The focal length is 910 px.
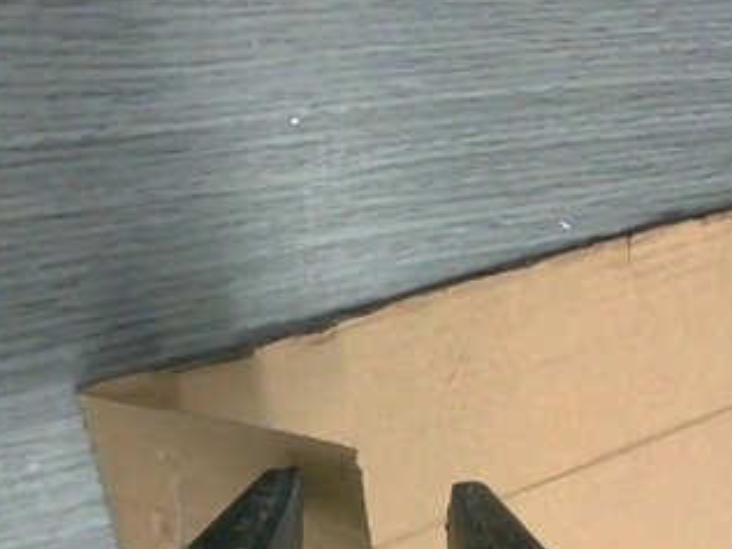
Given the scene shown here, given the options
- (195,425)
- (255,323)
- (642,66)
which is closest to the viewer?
(195,425)

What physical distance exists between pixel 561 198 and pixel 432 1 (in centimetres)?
5.3

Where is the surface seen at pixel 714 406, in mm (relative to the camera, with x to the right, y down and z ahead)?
(96, 36, 247)

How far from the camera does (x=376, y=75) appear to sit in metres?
0.176

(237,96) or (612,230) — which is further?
(612,230)

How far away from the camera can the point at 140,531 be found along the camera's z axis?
0.567 ft

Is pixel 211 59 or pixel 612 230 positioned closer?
pixel 211 59

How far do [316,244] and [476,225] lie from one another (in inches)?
1.45

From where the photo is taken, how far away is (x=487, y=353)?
20.7 cm

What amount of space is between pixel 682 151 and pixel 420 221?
2.75 inches

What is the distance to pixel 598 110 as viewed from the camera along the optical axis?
0.660 ft

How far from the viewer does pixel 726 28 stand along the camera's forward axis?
210 millimetres

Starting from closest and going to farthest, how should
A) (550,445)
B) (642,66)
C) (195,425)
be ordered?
(195,425) → (642,66) → (550,445)

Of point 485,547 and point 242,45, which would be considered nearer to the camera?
point 485,547

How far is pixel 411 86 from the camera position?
17.9 cm

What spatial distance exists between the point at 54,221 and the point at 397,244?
0.067m

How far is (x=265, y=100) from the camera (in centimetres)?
16.8

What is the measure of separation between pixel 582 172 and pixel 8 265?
4.74 inches

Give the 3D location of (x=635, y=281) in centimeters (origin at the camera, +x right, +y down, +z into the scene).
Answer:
(6.5, 0.2, 22.0)

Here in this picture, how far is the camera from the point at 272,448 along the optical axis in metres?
0.145

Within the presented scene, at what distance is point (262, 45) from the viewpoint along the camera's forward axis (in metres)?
0.165

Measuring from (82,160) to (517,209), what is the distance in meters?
0.091

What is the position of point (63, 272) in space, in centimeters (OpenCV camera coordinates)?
(-5.3, 0.0, 16.0)
